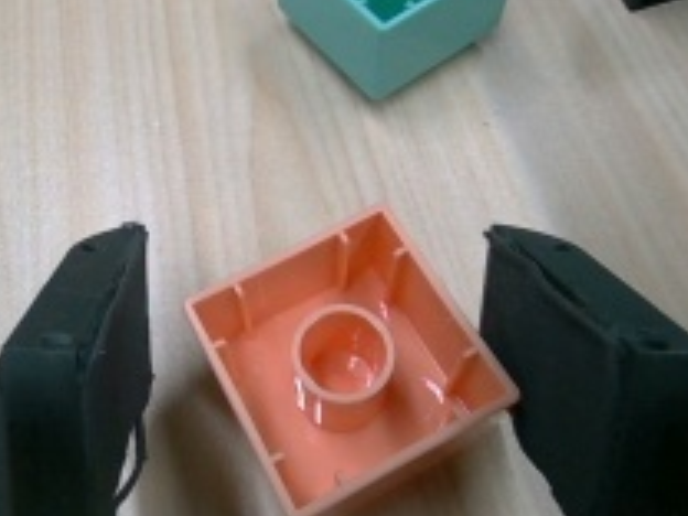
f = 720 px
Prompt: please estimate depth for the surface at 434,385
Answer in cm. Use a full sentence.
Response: From where the picture was taken, the surface at 434,385 is about 9.8 cm away.

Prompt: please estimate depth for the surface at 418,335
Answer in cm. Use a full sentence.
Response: From where the picture was taken, the surface at 418,335 is about 10.1 cm away.

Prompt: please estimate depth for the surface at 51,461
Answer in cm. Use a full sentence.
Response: From where the picture was taken, the surface at 51,461 is about 6.5 cm away.

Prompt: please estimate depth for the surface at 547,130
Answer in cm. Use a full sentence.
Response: From where the picture was taken, the surface at 547,130 is about 13.7 cm away.

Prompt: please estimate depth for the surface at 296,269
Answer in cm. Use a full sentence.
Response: From where the picture was taken, the surface at 296,269 is about 9.4 cm away.

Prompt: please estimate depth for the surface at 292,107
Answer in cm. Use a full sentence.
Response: From where the picture was taken, the surface at 292,107 is about 13.8 cm away.

